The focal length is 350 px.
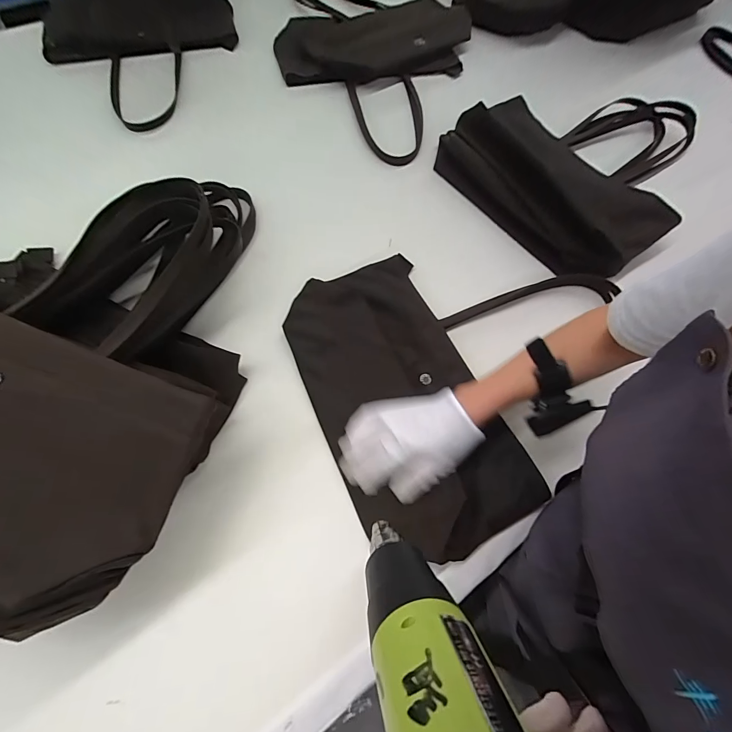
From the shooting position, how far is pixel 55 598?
0.28m

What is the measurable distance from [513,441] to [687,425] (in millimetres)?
248

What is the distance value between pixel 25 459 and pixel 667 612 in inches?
19.27

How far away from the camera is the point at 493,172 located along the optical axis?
0.59 metres

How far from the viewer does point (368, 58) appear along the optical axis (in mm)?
694

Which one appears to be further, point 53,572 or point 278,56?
point 278,56

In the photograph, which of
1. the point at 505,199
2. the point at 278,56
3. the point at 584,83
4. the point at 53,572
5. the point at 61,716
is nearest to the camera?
the point at 53,572

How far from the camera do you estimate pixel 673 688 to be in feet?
0.56

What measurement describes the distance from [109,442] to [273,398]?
0.19 m

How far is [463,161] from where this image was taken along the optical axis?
613 mm

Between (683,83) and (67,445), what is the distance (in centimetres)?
149.5

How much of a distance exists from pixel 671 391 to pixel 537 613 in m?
0.26

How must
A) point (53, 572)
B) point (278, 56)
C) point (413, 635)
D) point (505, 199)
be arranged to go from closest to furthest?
point (413, 635) → point (53, 572) → point (505, 199) → point (278, 56)

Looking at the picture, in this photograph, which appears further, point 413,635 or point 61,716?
point 61,716

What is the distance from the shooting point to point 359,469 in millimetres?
441

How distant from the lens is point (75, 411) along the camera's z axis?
0.34 meters

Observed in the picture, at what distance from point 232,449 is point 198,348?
13.5 centimetres

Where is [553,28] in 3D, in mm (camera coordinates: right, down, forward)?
(458, -823, 860)

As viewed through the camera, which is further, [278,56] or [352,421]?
[278,56]

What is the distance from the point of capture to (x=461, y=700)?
17.7 centimetres

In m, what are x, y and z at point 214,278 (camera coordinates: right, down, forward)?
(-0.227, -0.131, 0.529)

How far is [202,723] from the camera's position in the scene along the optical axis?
352 mm

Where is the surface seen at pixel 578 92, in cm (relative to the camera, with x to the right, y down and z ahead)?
(54.4, -70.0, 90.3)
